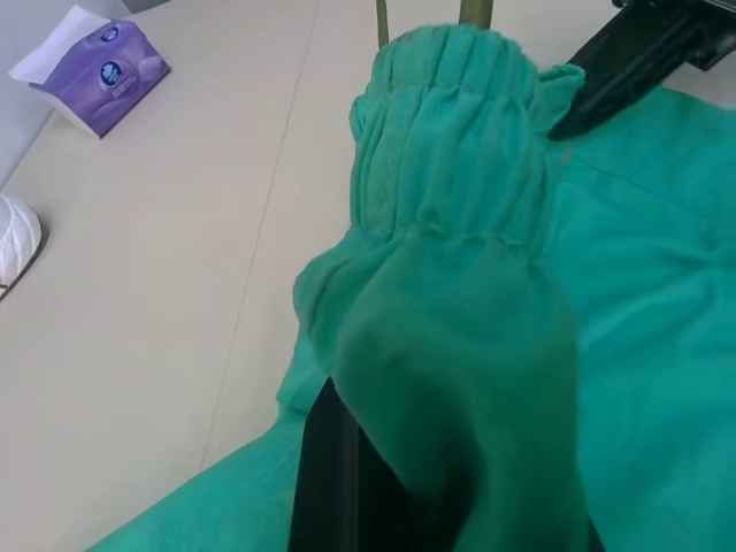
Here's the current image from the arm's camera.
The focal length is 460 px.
Operator: Which one is deeper in the image, point (x=668, y=43) or point (x=607, y=372)?
Robot: point (x=668, y=43)
Operator: Depth to point (x=108, y=514), please. Measure in cm. A rough figure will do. Number only.
Robot: 26
Operator: Need depth of point (x=158, y=431) from the camera. Measure in cm. A rough figure will do. Number only.
Robot: 28
Operator: Determine whether point (x=87, y=457) or point (x=304, y=18) is closer to the camera.
Robot: point (x=87, y=457)
Operator: Estimate the distance between the camera and point (x=71, y=174). Measure in cm. A rough figure will do. Number only.
Robot: 50
Operator: What's the 3D distance point (x=158, y=431) to point (x=71, y=174) in cm? A rough figure will do. Number only.
Robot: 37
